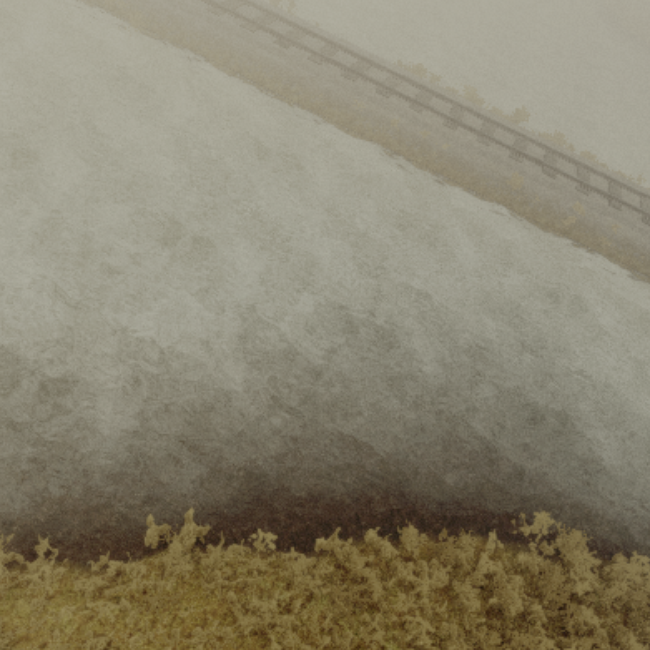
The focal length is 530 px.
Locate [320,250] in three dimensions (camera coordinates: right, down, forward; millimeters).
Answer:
(-70, -2077, 14793)

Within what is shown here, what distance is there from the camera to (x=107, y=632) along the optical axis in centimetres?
813

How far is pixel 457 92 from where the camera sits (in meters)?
23.0

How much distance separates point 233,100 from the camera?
61.5 feet

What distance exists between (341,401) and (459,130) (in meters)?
13.2

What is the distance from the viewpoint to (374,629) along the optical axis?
885cm

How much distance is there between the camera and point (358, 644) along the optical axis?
8.67 metres

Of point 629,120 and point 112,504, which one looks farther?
point 629,120

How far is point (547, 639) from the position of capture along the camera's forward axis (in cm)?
898

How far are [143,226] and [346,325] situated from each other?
562 centimetres

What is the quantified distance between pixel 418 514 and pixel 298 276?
21.7 feet

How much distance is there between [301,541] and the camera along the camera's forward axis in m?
9.53

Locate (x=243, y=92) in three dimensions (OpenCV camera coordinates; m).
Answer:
(-2.81, -8.32, 19.28)

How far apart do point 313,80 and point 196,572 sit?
16.9 meters

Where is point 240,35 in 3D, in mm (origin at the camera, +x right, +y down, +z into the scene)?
(-3067, -10825, 20174)

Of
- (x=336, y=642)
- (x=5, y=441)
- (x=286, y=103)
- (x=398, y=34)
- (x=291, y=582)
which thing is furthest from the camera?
(x=398, y=34)

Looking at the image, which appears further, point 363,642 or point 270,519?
point 270,519

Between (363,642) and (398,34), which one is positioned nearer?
(363,642)

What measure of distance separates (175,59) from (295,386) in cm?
1419

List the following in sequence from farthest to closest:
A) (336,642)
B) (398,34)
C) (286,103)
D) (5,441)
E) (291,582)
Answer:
1. (398,34)
2. (286,103)
3. (5,441)
4. (291,582)
5. (336,642)

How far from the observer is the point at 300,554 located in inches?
349

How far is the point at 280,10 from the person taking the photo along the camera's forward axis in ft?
75.0

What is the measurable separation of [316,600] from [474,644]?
2.86m
